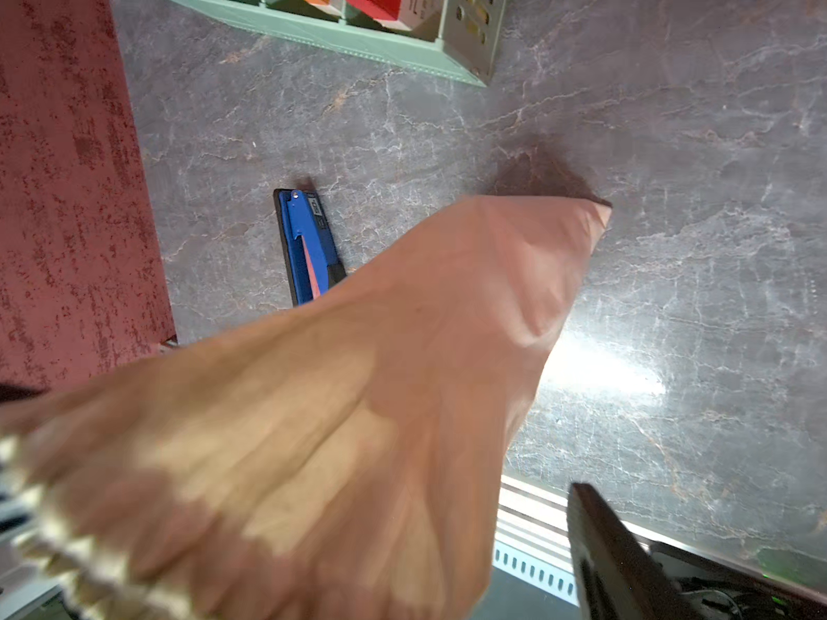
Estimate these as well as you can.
Input: can u tell if the green file organiser located at (351, 37) is left or right of gripper
Output: Left for the green file organiser located at (351, 37).
Input: how far is the blue stapler located at (307, 243) off the gripper centerline, left or right?
Output: 184mm to the left.
Input: The green file organiser located at (351, 37) — how far ahead of the fingertips along the approach axis?
Output: Still 260mm.
Input: Along the gripper frame's vertical axis, how far is the green file organiser located at (351, 37) from where the gripper points?
Output: Looks like 139mm up.
